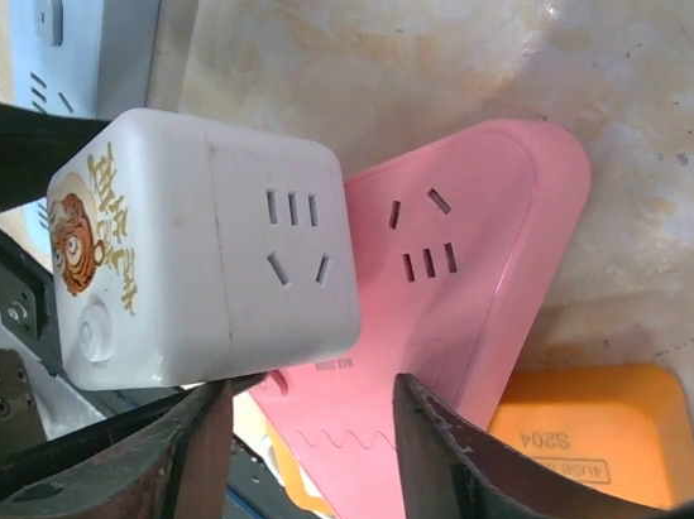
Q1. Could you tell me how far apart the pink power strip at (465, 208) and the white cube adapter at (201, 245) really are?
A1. About 61 millimeters.

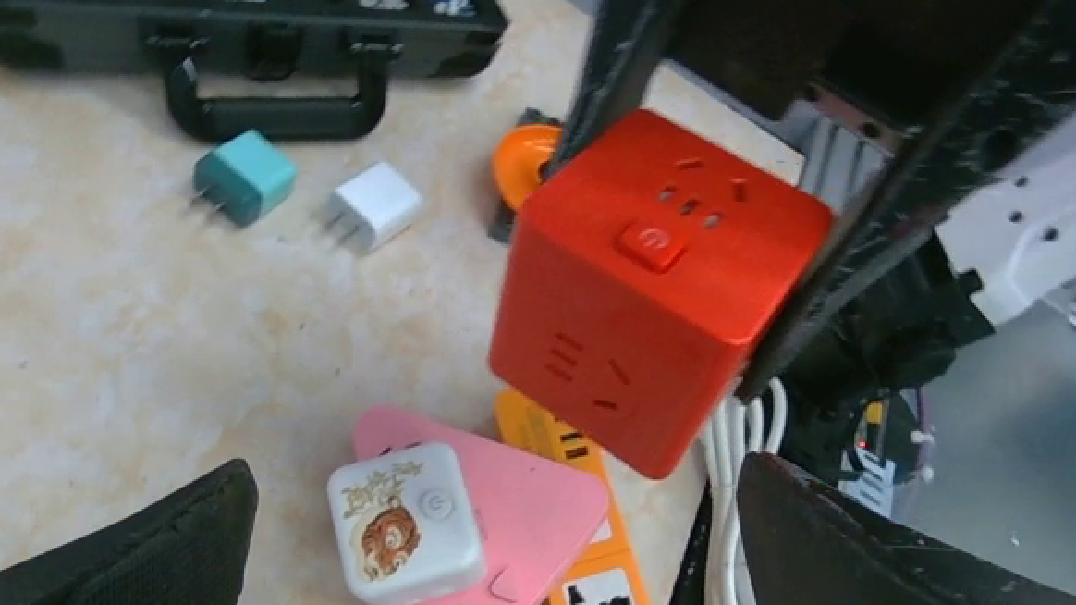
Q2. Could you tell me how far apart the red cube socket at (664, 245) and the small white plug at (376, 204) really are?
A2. About 337 millimeters.

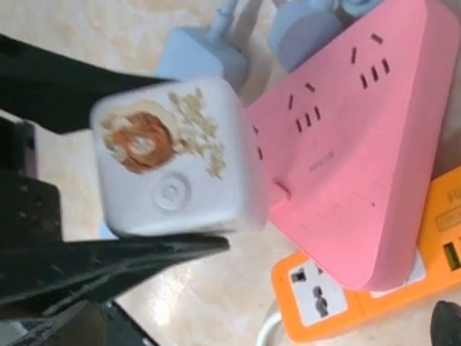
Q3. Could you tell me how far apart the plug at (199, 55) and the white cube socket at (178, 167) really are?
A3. About 129 millimeters.

